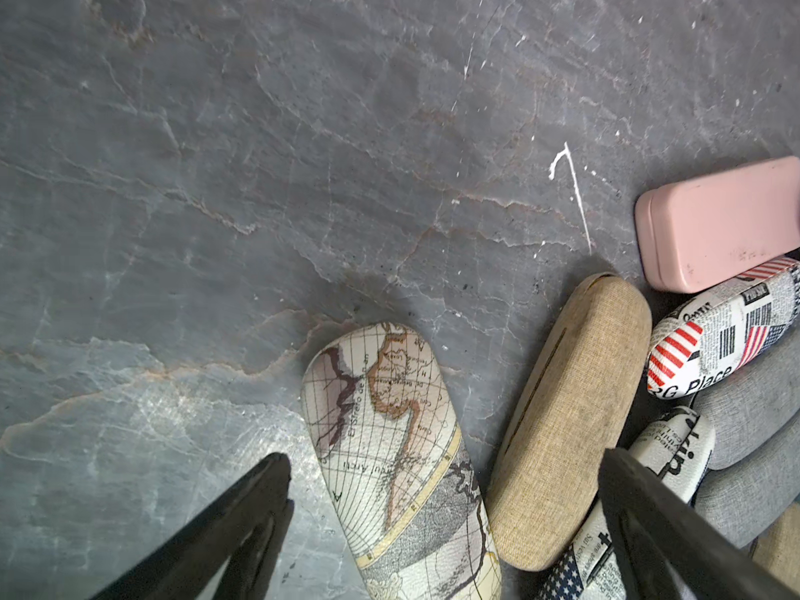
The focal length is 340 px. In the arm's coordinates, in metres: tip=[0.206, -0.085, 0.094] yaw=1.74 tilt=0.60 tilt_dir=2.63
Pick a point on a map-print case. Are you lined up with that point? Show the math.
Map-print case: pixel (399, 441)
Spot straight below the gripper: (398, 412)
Offset right in the image ≈ 0.000 m
Offset up in the image ≈ -0.012 m
Image right, in the arm's axes = (cos(yaw), sin(yaw)) = (cos(1.74), sin(1.74)) = (-0.168, 0.986)
Image up, in the arm's axes = (-sin(yaw), cos(yaw)) = (-0.986, -0.168)
Move = offset right * image right + offset up * image up = 0.000 * (-0.168, 0.986) + (-0.012) * (-0.986, -0.168) = (0.012, 0.002) m
New position = tip + move = (0.206, -0.085) + (0.012, 0.002) = (0.218, -0.083) m
Length of the move = sqrt(0.012^2 + 0.002^2) = 0.012 m
Lined up (within 0.02 m)? 0.012 < 0.02, so yes
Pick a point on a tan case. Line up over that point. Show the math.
Tan case: pixel (566, 415)
Spot straight below the gripper: (398, 412)
Offset right in the image ≈ 0.092 m
Offset up in the image ≈ -0.017 m
Image right, in the arm's axes = (cos(yaw), sin(yaw)) = (cos(1.74), sin(1.74)) = (-0.168, 0.986)
Image up, in the arm's axes = (-sin(yaw), cos(yaw)) = (-0.986, -0.168)
Move = offset right * image right + offset up * image up = 0.092 * (-0.168, 0.986) + (-0.017) * (-0.986, -0.168) = (0.001, 0.094) m
New position = tip + move = (0.206, -0.085) + (0.001, 0.094) = (0.207, 0.009) m
Length of the move = sqrt(0.001^2 + 0.094^2) = 0.094 m
Lined up to begin with (within 0.02 m)? 0.094 >= 0.02, so no
